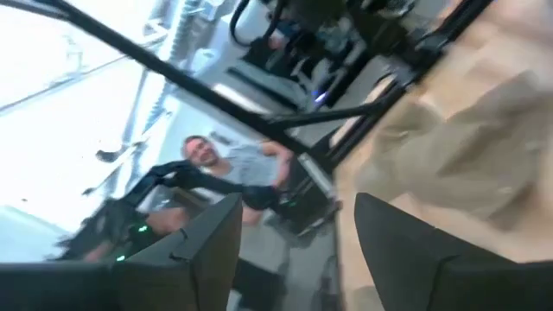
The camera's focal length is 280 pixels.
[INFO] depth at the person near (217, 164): 1.784 m.
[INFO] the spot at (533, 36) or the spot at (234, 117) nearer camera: The spot at (533, 36).
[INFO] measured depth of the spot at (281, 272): 2.859 m.
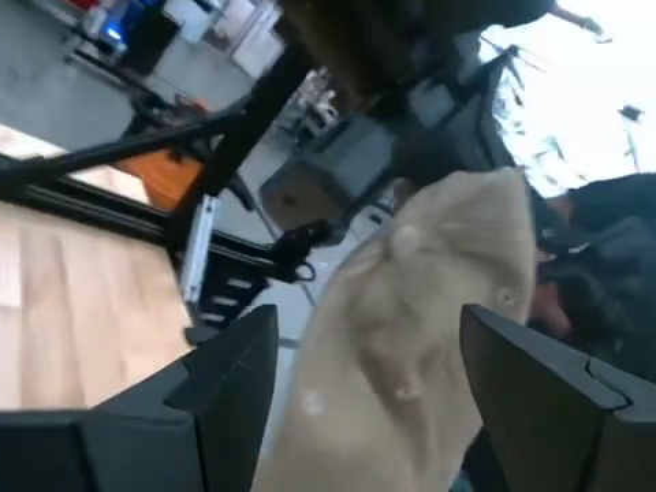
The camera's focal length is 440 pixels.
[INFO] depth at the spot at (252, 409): 0.083 m.
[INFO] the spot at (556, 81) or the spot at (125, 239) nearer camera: The spot at (125, 239).
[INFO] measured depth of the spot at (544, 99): 3.404 m.
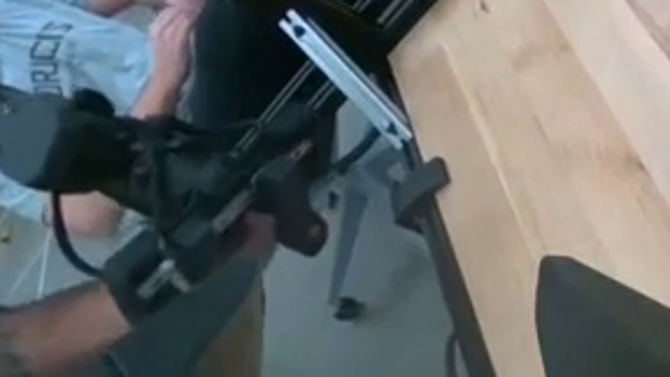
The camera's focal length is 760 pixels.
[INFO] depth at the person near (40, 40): 1.549 m.
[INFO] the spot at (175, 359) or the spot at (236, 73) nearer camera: The spot at (175, 359).
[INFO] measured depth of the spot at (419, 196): 0.595 m.
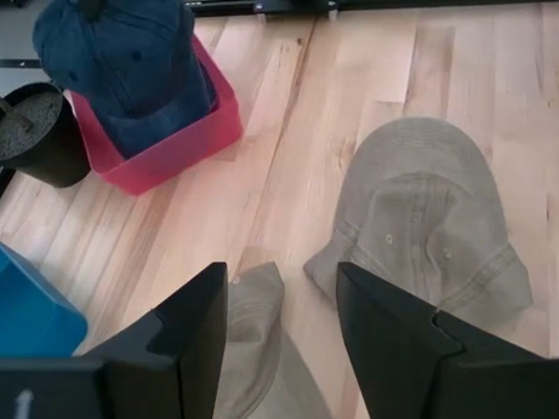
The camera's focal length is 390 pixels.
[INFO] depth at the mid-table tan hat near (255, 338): 0.317 m.
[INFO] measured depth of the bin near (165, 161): 0.461 m.
